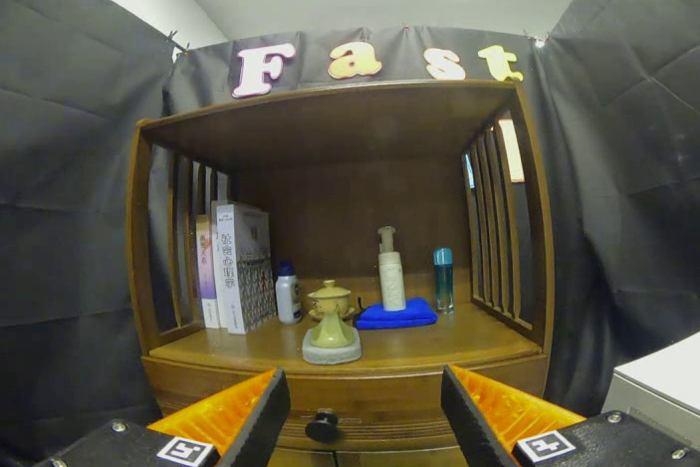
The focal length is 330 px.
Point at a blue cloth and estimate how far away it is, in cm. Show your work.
Position in the image: (414, 317)
Edges: (360, 317), (431, 310)
Size in pixels = √((431 - 360)² + (317 - 310)²) = 71 px
Actual size ≈ 12.1 cm
Distance = focal length · actual size / size in pixels = 330 · 12.1 / 71 = 56.2 cm
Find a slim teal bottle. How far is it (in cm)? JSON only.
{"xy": [441, 252], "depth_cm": 58.6}
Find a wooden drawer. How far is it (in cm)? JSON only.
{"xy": [387, 411], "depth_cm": 32.8}
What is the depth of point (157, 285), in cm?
94.4
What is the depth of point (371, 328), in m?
0.52
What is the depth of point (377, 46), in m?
1.31
